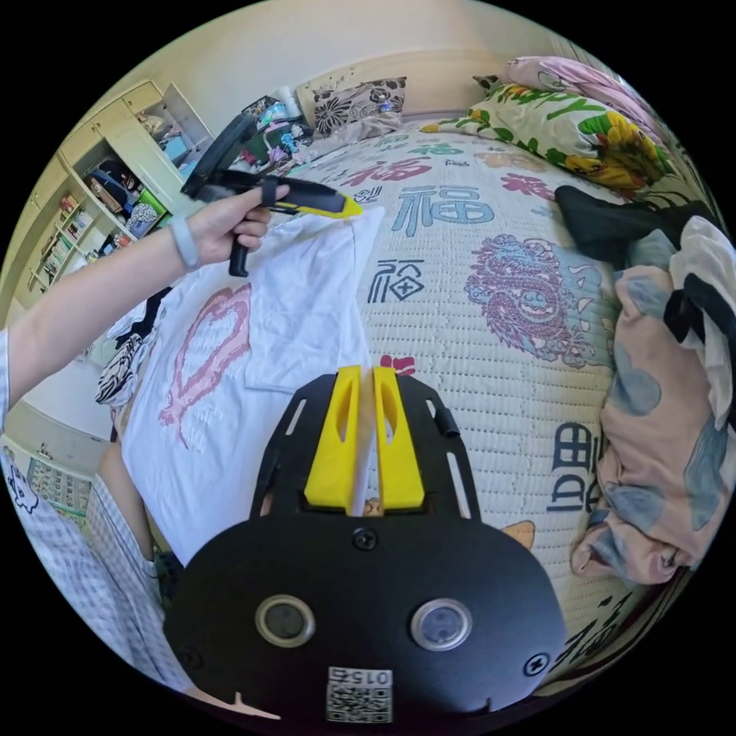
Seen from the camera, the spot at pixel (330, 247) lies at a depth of 0.24 m.
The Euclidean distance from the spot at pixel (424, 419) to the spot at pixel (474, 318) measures 0.11 m.
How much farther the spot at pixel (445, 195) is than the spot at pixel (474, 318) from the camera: 0.08 m.
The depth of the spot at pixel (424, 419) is 0.08 m.
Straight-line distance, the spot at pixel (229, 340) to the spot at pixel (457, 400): 0.26 m.
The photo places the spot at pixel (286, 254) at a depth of 0.27 m.
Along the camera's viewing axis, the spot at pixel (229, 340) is 0.24 m out.
